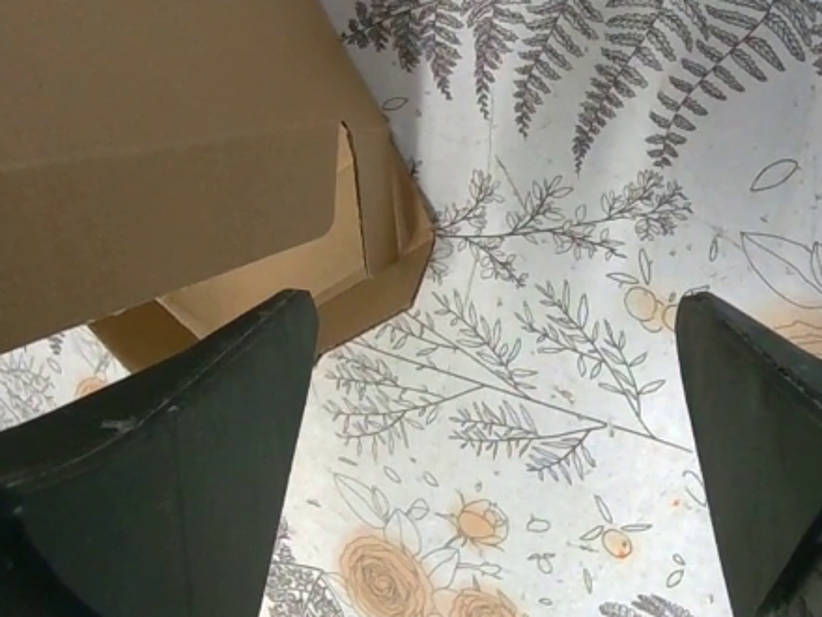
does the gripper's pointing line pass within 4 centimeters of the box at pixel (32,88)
no

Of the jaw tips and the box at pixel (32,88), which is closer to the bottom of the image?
the jaw tips

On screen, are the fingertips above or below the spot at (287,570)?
above

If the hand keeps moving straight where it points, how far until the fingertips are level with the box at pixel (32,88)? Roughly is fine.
about 0.03 meters

